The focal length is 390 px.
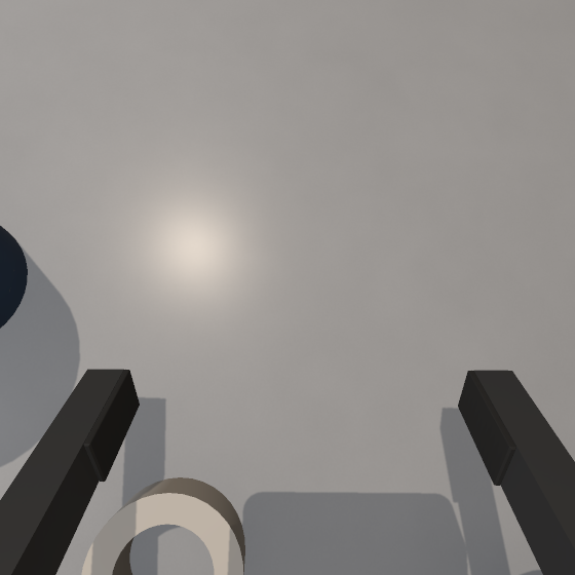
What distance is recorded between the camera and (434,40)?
198mm

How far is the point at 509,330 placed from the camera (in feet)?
0.557

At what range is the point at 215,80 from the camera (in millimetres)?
184

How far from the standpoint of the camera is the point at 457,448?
15.8cm

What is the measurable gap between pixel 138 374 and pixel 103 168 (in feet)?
0.294

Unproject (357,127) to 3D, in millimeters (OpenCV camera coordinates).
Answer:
(33, -75, 184)

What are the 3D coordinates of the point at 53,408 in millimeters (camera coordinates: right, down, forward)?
(-89, 46, 150)

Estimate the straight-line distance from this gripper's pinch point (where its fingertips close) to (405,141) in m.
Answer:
0.127

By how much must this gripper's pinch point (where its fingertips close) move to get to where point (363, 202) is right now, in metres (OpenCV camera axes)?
(0.031, -0.070, 0.049)

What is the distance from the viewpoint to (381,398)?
0.524 ft

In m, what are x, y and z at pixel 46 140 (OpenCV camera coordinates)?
(-0.105, -0.064, 0.171)

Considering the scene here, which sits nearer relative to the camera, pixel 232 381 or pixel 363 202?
pixel 232 381

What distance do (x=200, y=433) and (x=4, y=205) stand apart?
0.124m

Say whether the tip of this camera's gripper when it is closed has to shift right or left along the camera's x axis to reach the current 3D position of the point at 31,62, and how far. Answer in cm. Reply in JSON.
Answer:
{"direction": "left", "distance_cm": 11.9}

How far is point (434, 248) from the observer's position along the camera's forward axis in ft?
0.573

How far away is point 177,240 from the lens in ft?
0.547

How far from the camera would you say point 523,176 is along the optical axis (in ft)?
0.609

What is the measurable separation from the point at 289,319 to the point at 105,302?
2.95 inches

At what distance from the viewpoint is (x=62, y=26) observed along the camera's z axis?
18.3cm

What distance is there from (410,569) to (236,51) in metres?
0.233

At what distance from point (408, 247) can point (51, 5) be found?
201mm

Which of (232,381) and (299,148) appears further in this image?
(299,148)

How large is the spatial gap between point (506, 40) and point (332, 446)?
21.6 cm
